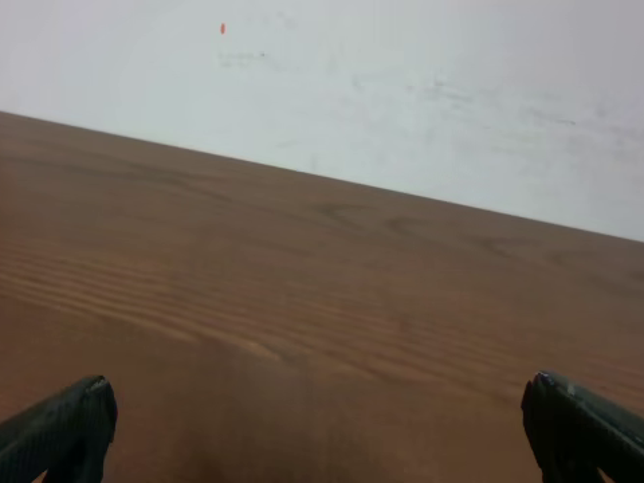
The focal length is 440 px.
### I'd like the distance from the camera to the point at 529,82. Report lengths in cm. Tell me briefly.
The point at 529,82 sits about 52.8 cm away.

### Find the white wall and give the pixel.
427,93

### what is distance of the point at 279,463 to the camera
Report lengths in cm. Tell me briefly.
25.4 cm, roughly.

